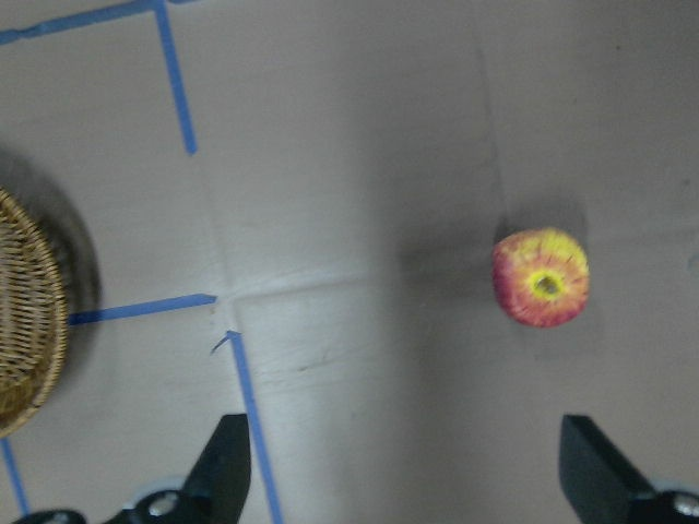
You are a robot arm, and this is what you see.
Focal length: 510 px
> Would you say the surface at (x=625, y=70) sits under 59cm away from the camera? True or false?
true
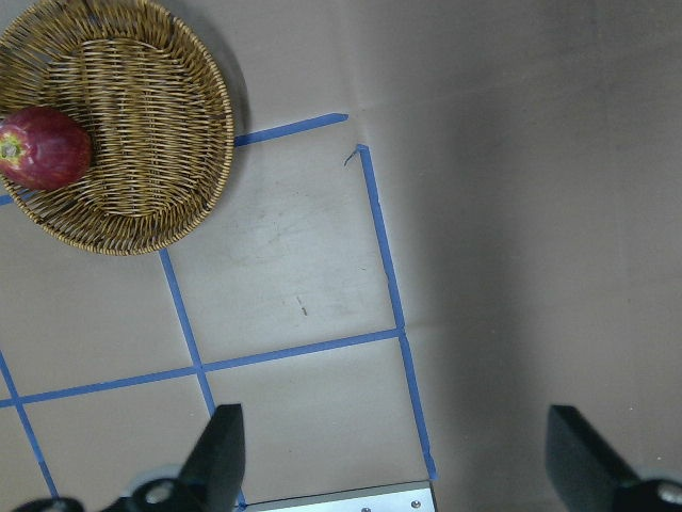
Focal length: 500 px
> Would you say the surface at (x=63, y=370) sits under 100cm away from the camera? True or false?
true
